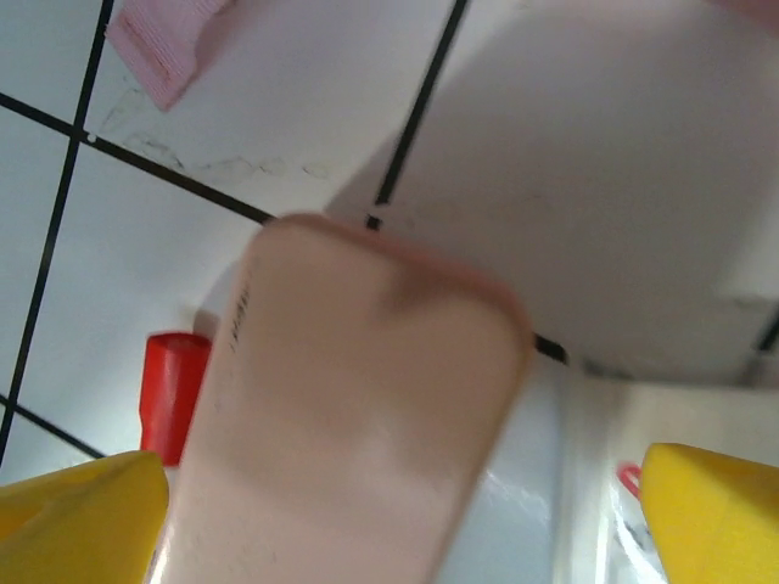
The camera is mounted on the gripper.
> Determine how far the end effector tips are from the pencil case located at (353, 414). Use centimetres. Roughly is fine. Say it as you would aloud.
Two centimetres.
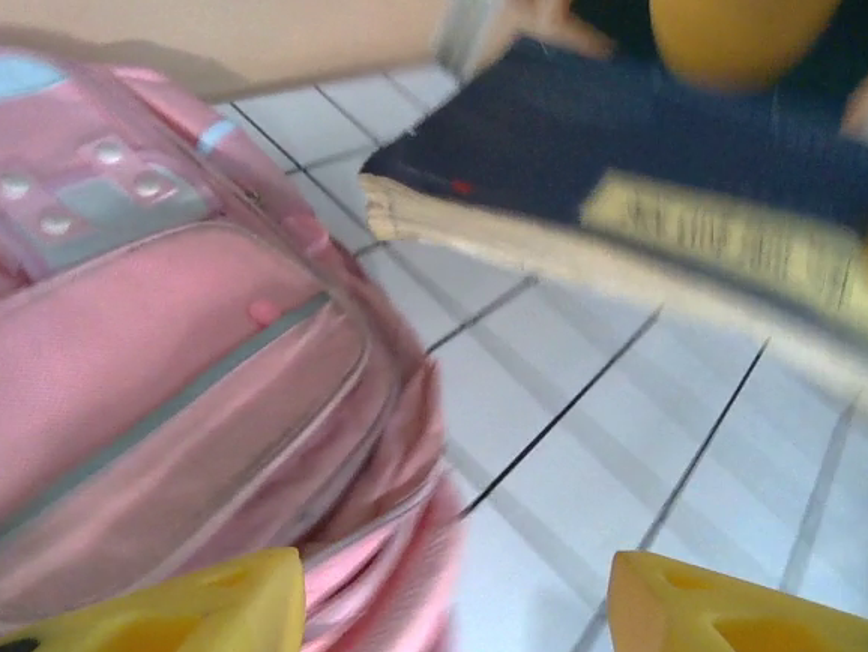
> Determine how far the end effector tips are from the book located at (614, 135). Use centimetres. Roughly is fine. Say it as you would aloud.
Eighteen centimetres.
